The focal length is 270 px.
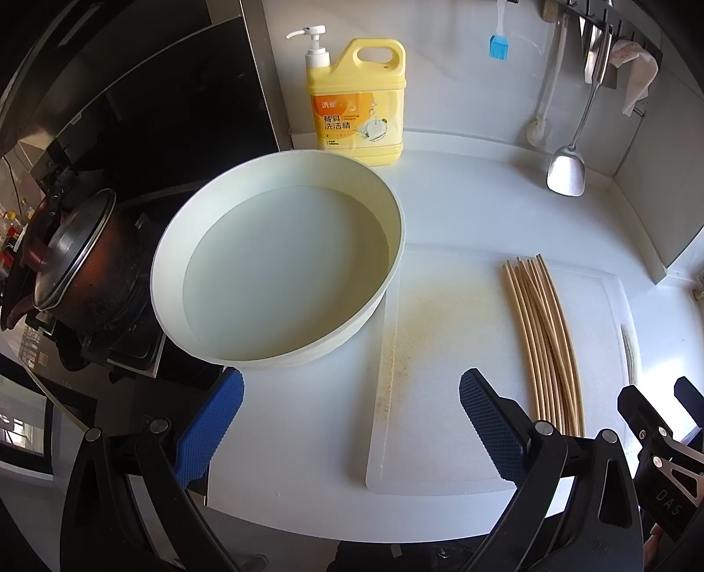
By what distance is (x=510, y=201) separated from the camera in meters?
0.36

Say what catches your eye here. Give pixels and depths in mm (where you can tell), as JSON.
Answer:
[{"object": "chopsticks", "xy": [543, 334], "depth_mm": 241}, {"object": "dark pot", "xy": [74, 263]}, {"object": "white basin", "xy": [281, 273], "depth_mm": 296}, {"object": "cutting board", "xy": [440, 352], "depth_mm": 252}]

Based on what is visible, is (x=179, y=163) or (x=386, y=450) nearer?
(x=386, y=450)

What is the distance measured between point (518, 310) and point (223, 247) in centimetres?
36.8

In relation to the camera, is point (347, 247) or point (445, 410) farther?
point (347, 247)

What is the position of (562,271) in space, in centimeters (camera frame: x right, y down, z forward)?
(28.6, -3.2, 28.5)

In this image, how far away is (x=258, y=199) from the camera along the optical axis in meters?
0.36

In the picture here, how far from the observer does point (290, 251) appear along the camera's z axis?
31.0 centimetres

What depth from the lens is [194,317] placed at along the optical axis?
0.902 ft

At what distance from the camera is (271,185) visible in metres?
0.36

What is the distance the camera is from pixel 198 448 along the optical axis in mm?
64

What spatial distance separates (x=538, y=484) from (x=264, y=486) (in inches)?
9.93

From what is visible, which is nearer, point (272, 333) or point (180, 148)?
point (272, 333)

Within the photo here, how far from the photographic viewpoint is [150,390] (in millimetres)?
261

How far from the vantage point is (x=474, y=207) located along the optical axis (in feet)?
1.17

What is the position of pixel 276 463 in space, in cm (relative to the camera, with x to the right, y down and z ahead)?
(-7.3, 16.4, 21.6)

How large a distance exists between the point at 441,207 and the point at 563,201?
0.27 meters

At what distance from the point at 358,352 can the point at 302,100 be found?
42.4cm
